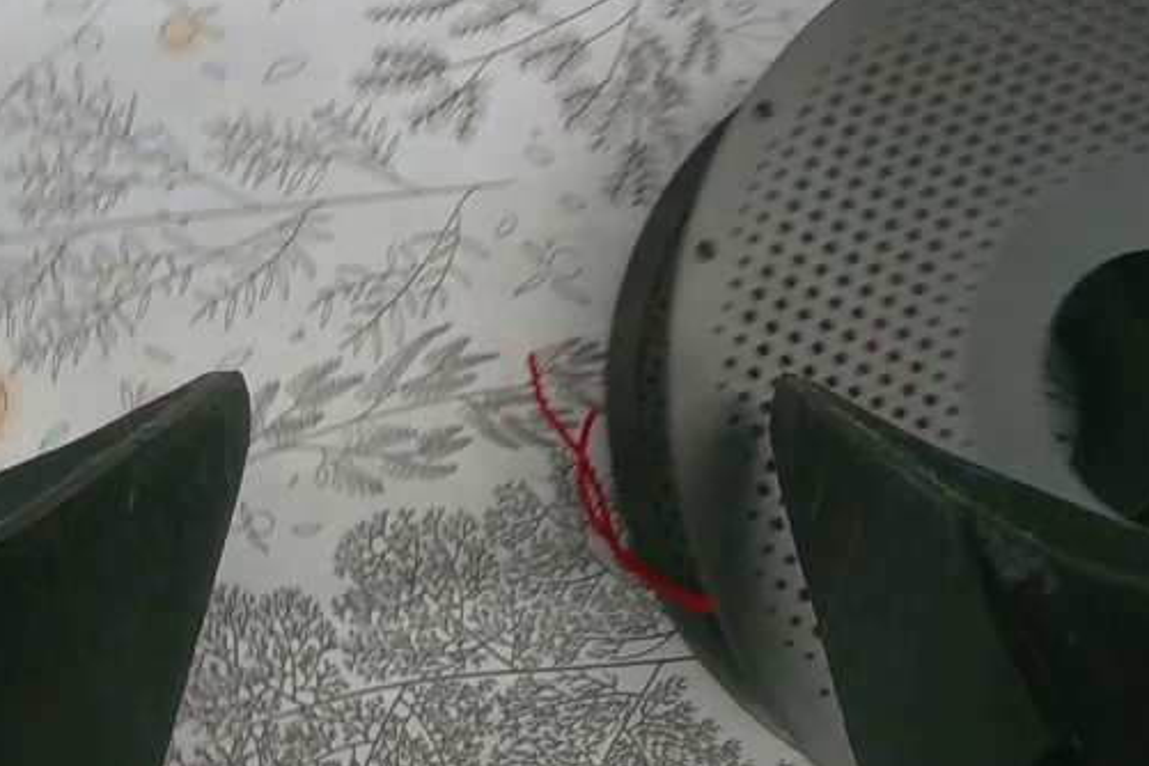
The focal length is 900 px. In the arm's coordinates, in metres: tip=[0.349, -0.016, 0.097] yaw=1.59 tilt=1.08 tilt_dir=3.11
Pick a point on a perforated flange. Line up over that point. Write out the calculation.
Perforated flange: at (1028, 104)
Spot straight below the gripper: (484, 423)
Error right in the picture ~ 0.101 m
Error up in the picture ~ 0.058 m
Picture right, in the arm's axes = (cos(yaw), sin(yaw)) = (cos(1.59), sin(1.59)) = (-0.019, 1.000)
Picture up, in the arm's axes = (-sin(yaw), cos(yaw)) = (-1.000, -0.019)
Move = error right * picture right + error up * picture up = 0.101 * (-0.019, 1.000) + 0.058 * (-1.000, -0.019) = (-0.060, 0.100) m
New position = tip + move = (0.349, -0.016) + (-0.060, 0.100) = (0.289, 0.084) m
Length of the move = sqrt((-0.060)**2 + 0.100**2) = 0.117 m
Lined up to begin with (within 0.02 m)? 0.117 >= 0.02, so no
